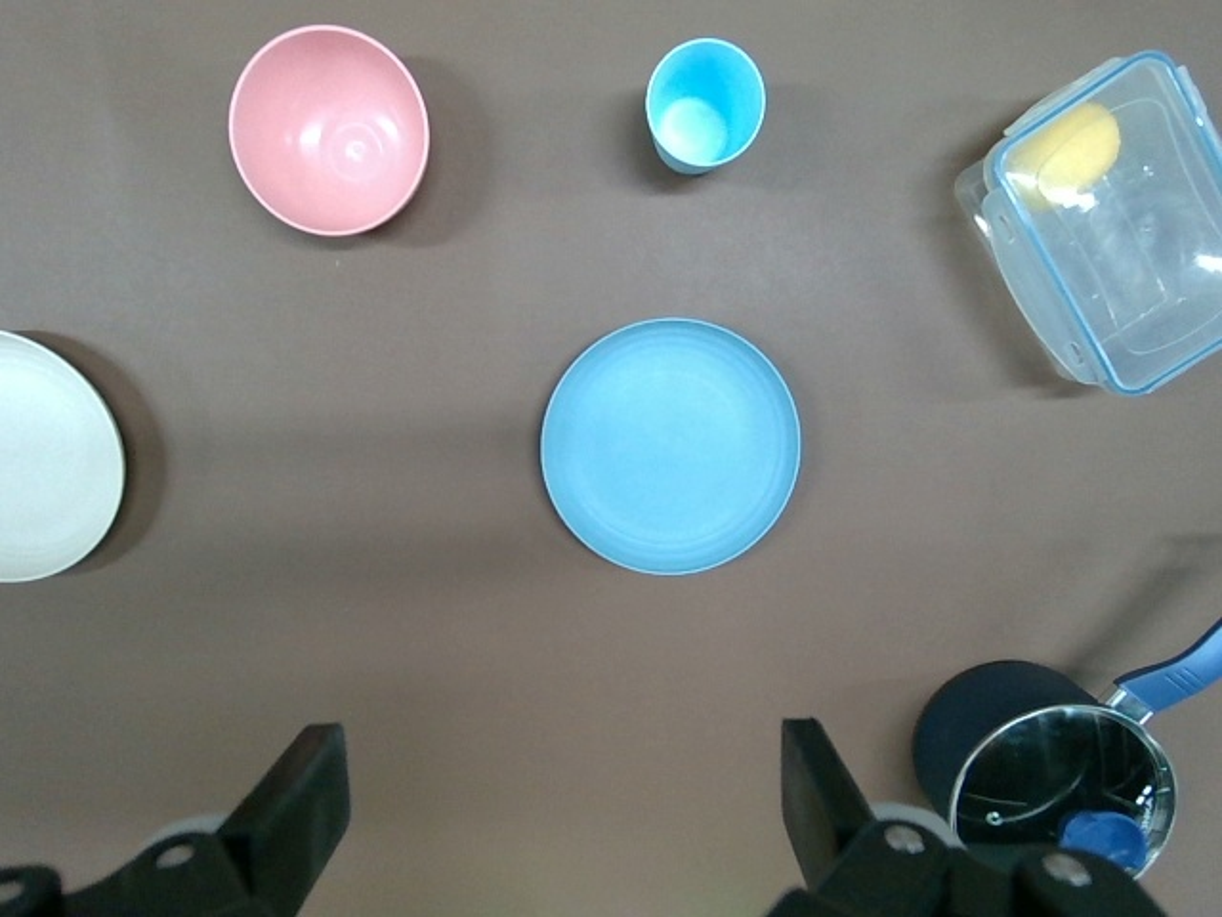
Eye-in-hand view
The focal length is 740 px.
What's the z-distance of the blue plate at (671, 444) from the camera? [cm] 59.0 cm.
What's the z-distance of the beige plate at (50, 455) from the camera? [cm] 56.4 cm.
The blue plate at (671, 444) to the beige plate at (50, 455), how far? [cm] 48.0 cm.
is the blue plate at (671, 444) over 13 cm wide Yep.
